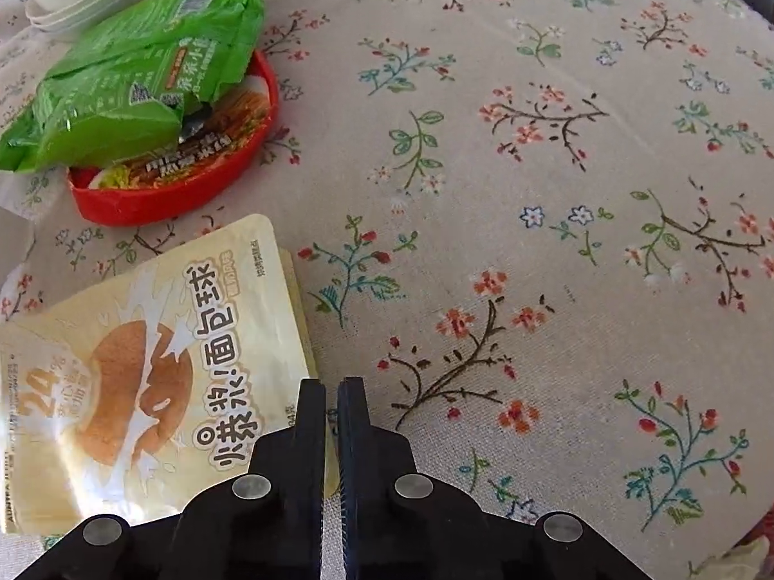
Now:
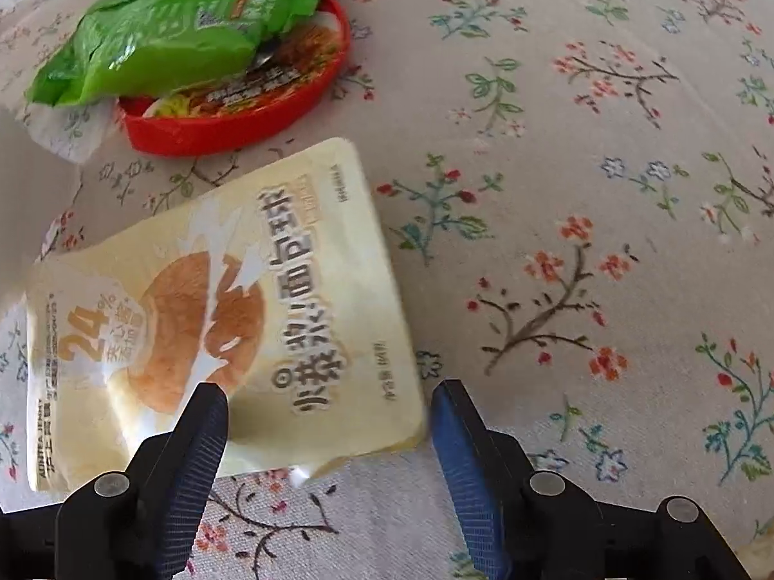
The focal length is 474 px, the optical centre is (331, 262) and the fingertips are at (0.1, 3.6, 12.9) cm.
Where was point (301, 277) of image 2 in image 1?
[224, 346]
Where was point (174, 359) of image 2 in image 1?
[114, 417]
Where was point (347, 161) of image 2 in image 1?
[265, 237]
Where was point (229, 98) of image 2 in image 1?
[166, 168]
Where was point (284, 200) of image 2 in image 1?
[209, 274]
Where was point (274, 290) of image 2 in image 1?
[200, 358]
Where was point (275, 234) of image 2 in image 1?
[201, 306]
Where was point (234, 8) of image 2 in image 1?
[168, 79]
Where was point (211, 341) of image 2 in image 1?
[145, 402]
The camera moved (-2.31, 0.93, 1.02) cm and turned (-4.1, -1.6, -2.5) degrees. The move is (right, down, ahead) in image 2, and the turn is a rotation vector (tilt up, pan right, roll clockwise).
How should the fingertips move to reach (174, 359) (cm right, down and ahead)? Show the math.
Match in image 1: (114, 417)
Lens distortion: too large to triangulate
Depth: about 14.2 cm
Right of the camera: about -4.9 cm
Down from the camera: about 3.1 cm
Offset = (right, down, depth) - fingertips = (-4.9, 3.1, 14.2) - (0.1, 3.6, 12.9) = (-5.0, -0.5, 1.3) cm
Would closing now pinch that exact spot? no
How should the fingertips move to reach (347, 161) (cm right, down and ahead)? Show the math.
Match in image 1: (265, 237)
Lens distortion: small
Without the rotation = (265, 237) rotated by (4.1, 1.6, 2.5) degrees = (280, 200)
Shift in x = 280 - 347 = -67 px
Pixels from centre = 280 - 331 = -51 px
Depth = (focal length * move right - pixels from centre * move ahead) / shift = (474 * (-2.31) - (-51) * 1.02) / (-67) = (-1094.94 - (-52.02)) / (-67) = -1042.92 / (-67) = 15.6 cm
Right of the camera = (x - centre x) * depth / focal length = (347 - 331) * 15.6 / 474 = 0.5 cm
Down from the camera = (y - centre y) * depth / focal length = (161 - 262) * 15.6 / 474 = -3.3 cm
Offset = (right, down, depth) - fingertips = (0.5, -3.3, 15.6) - (0.1, 3.6, 12.9) = (0.4, -6.9, 2.7) cm
Would closing now pinch that exact spot? no
